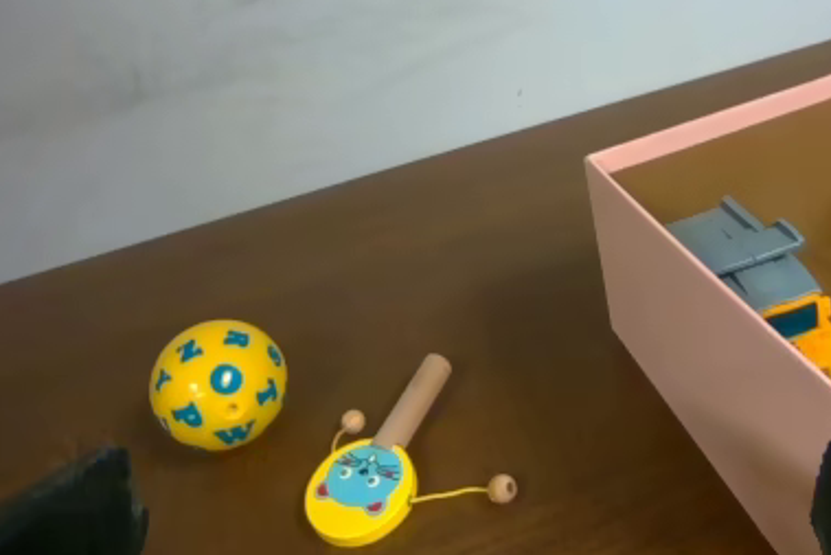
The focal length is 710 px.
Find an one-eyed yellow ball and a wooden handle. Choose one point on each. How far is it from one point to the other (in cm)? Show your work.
One-eyed yellow ball: pixel (222, 367), depth ≈ 33.1 cm
Wooden handle: pixel (417, 400), depth ≈ 34.6 cm
Gap in the image plane ≈ 9.2 cm
Depth gap = 34.6 - 33.1 = 1.5 cm
Distance = √(gap in the image plane² + depth gap²) = √(9.2² + 1.5²) = 9.3 cm
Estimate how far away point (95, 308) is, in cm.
52.7
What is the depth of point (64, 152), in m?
0.564
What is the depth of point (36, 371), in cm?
47.1
